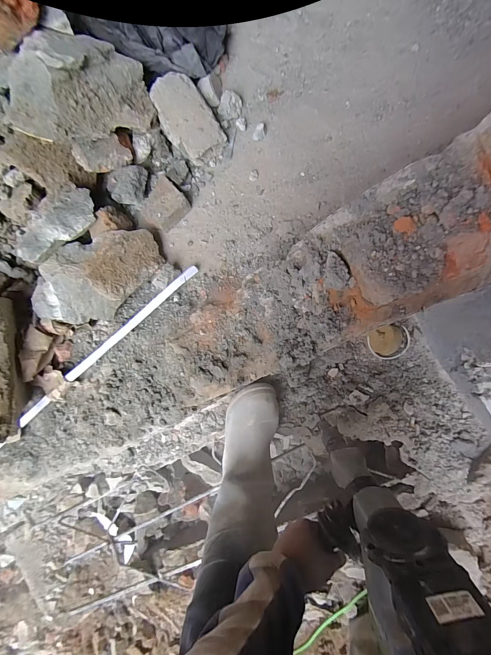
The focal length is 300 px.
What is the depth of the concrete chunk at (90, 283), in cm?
48.3
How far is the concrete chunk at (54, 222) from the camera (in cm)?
45.5
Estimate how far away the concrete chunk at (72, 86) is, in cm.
42.5
